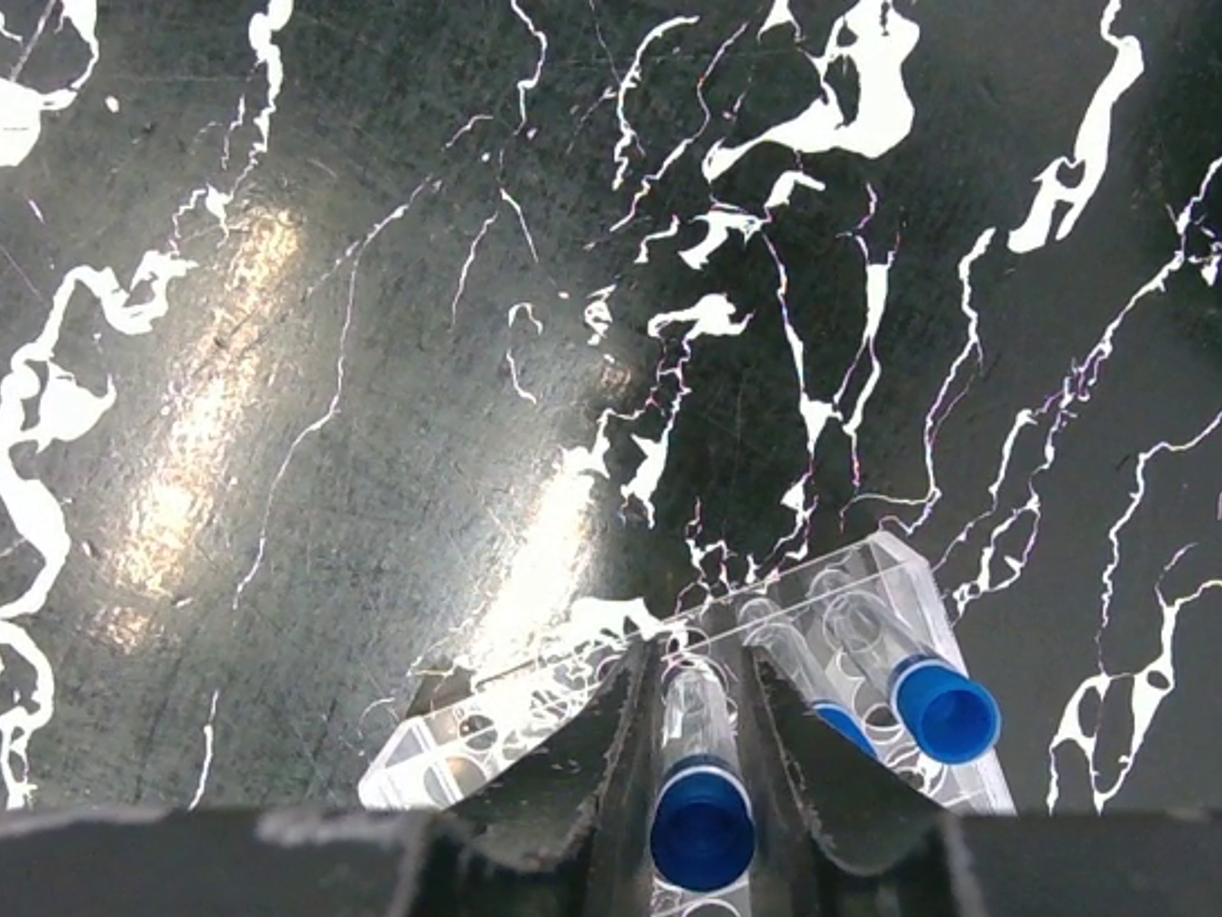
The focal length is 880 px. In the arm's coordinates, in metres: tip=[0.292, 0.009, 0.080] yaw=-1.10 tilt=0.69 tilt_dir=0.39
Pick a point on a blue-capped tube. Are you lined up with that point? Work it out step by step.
Blue-capped tube: at (705, 826)
Going straight down, the gripper lands at: (698, 662)
Offset right in the image ≈ -0.001 m
Offset up in the image ≈ -0.005 m
Image right, in the arm's axes = (cos(yaw), sin(yaw)) = (cos(-1.10), sin(-1.10)) = (0.454, -0.891)
Image up, in the arm's axes = (-sin(yaw), cos(yaw)) = (0.891, 0.454)
Move = offset right × image right + offset up × image up = -0.001 × (0.454, -0.891) + (-0.005) × (0.891, 0.454) = (-0.005, -0.001) m
New position = tip + move = (0.292, 0.009) + (-0.005, -0.001) = (0.287, 0.008) m
Length of the move = √((-0.005)² + (-0.001)²) = 0.005 m
Lined up (within 0.02 m)? 0.005 < 0.02, so yes
